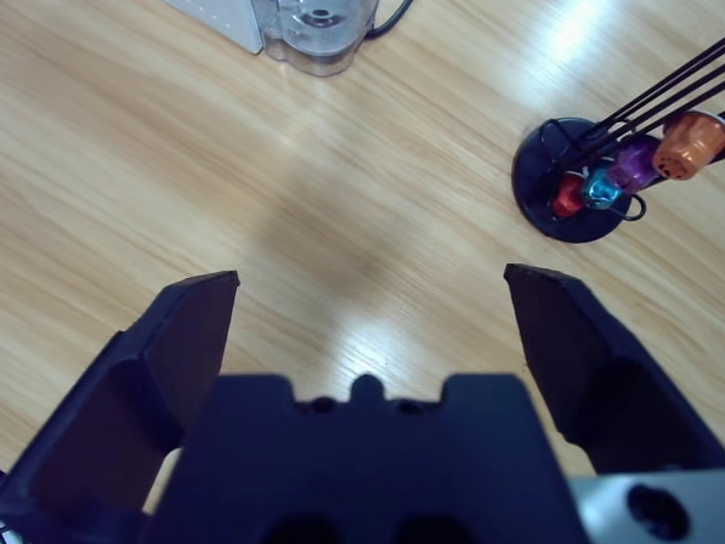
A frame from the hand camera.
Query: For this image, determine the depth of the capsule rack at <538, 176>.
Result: ~310 millimetres
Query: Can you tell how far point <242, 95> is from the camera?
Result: ~303 millimetres
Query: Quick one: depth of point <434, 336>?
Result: ~302 millimetres
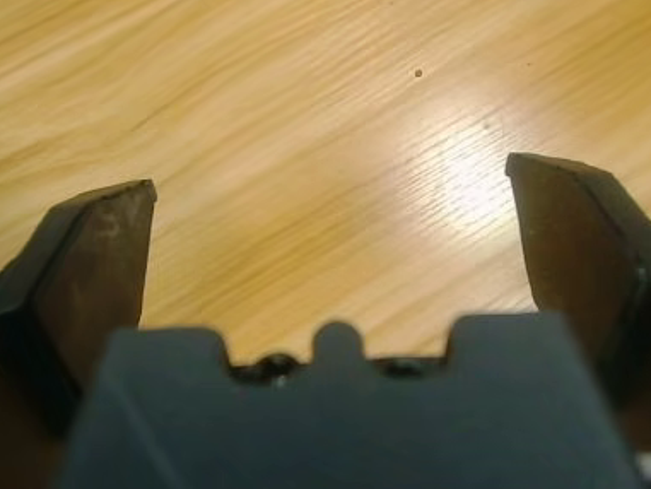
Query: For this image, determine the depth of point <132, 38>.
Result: ~232 millimetres
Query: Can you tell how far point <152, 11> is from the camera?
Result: ~232 millimetres
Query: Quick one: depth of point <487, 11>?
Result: ~254 millimetres
